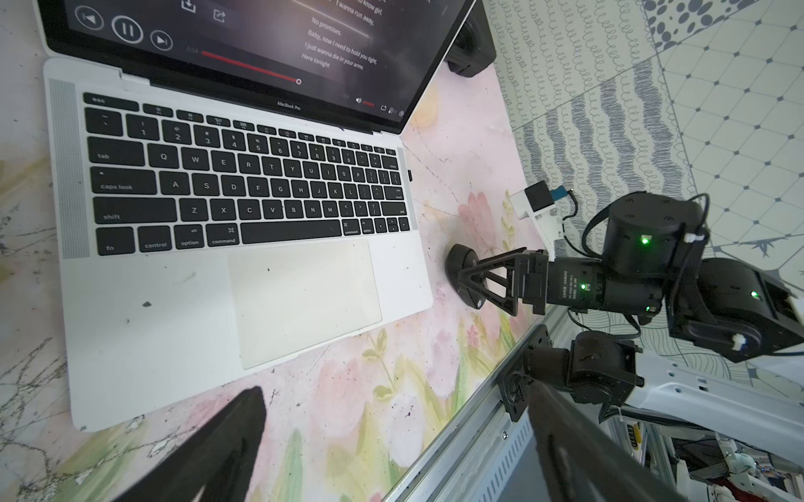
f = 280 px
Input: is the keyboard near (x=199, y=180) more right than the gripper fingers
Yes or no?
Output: no
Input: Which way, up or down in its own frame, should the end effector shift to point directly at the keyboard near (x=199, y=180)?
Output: up
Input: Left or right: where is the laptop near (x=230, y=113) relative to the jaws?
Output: left
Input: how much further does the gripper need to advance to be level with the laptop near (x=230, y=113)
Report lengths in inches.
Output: 7.7 in
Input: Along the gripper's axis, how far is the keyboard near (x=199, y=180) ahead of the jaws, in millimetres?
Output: 150 mm
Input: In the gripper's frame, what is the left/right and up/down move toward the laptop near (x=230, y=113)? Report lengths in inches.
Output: left: 5.5 in, then up: 2.9 in
